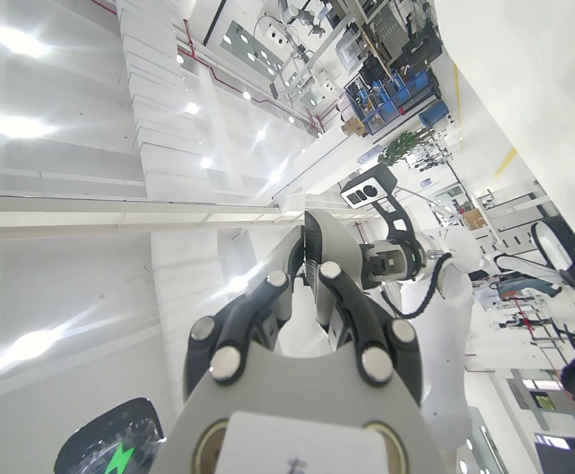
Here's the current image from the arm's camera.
Operator: Which is the far one, the spot at (227, 286) or the spot at (157, 302)?
[a] the spot at (227, 286)
[b] the spot at (157, 302)
Robot: [a]
Operator: Which is the far one, the spot at (487, 235) or the spot at (366, 89)?
[a] the spot at (366, 89)
[b] the spot at (487, 235)
Robot: [a]
Operator: Which is the far one, the spot at (348, 307) or the spot at (385, 149)?
[a] the spot at (385, 149)
[b] the spot at (348, 307)
Robot: [a]
